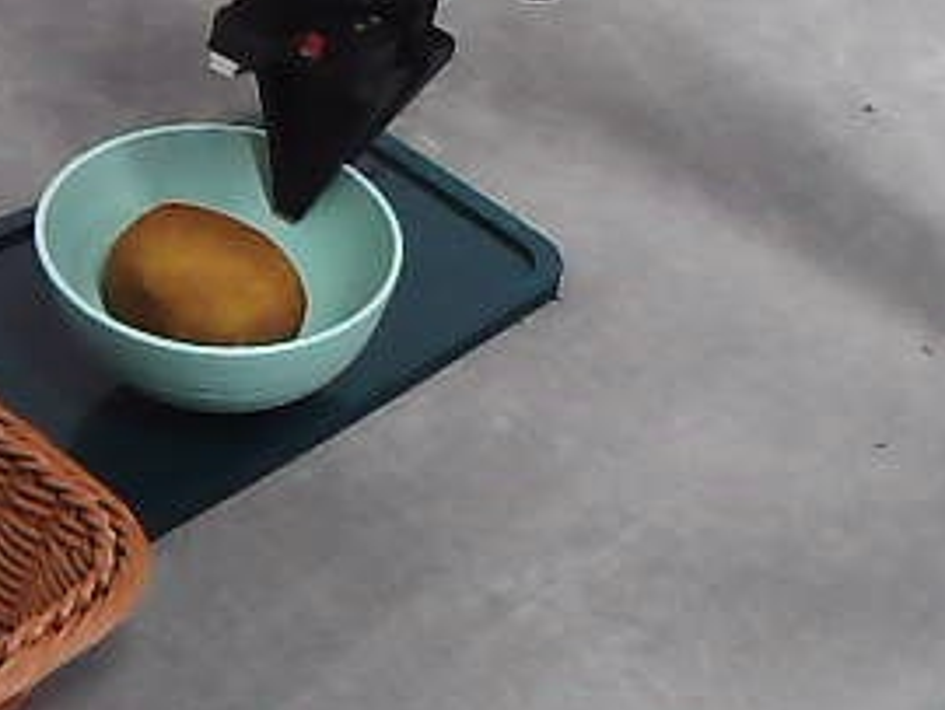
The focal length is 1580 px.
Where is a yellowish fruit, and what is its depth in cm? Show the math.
Location: (204, 274)
Edge pixels: (108, 253), (305, 302)
Apparent size = sqrt((305 - 108)^2 + (302 - 253)^2) = 203 px
True size ≈ 7.0 cm
Depth = focal length * true size / apparent size = 1580 * 7.0 / 203 = 54.5 cm
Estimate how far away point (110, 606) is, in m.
0.43
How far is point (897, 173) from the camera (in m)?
0.80
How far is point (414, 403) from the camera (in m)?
0.61
